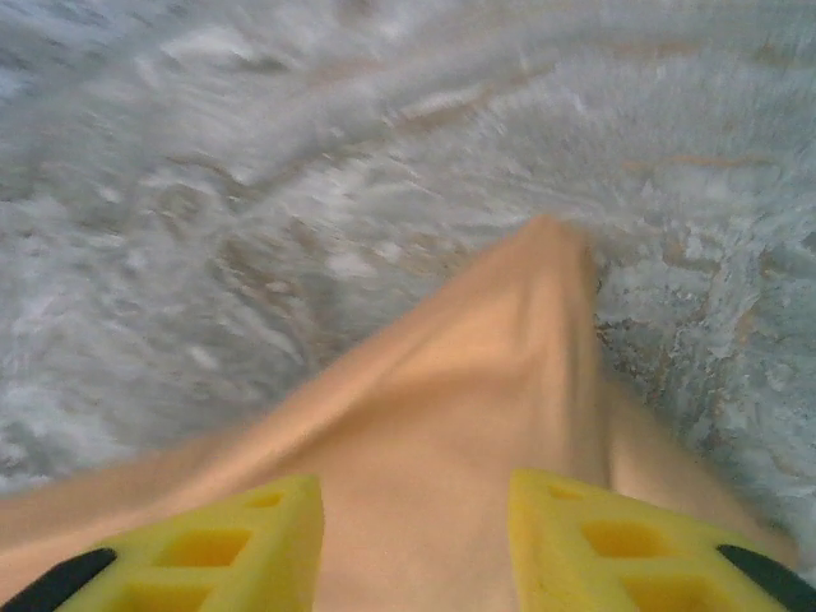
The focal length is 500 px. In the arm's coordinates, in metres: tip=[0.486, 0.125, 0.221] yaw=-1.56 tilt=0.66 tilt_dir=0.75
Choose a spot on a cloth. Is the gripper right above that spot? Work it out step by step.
Cloth: at (486, 383)
Going straight down, the gripper lands at: (572, 387)
Offset right in the image ≈ -0.044 m
Offset up in the image ≈ 0.000 m
Image right, in the arm's axes = (cos(yaw), sin(yaw)) = (cos(-1.56), sin(-1.56)) = (0.011, -1.000)
Image up, in the arm's axes = (-sin(yaw), cos(yaw)) = (1.000, 0.011)
Move = offset right × image right + offset up × image up = -0.044 × (0.011, -1.000) + 0.000 × (1.000, 0.011) = (0.000, 0.044) m
Goal = tip + move = (0.486, 0.125) + (0.000, 0.044) = (0.486, 0.169) m
Distance to move = √(0.000² + 0.044²) = 0.044 m
Lined up (within 0.02 m)? 0.044 ≥ 0.02, so no
